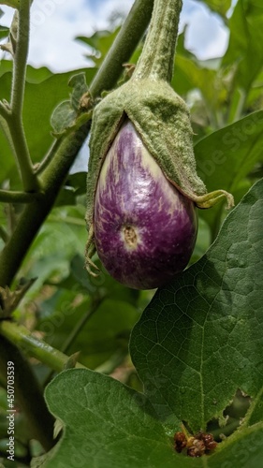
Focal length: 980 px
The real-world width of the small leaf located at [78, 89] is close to 1 cm.
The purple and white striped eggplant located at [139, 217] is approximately 4 cm in width.
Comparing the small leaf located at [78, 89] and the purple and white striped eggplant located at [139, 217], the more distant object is the small leaf.
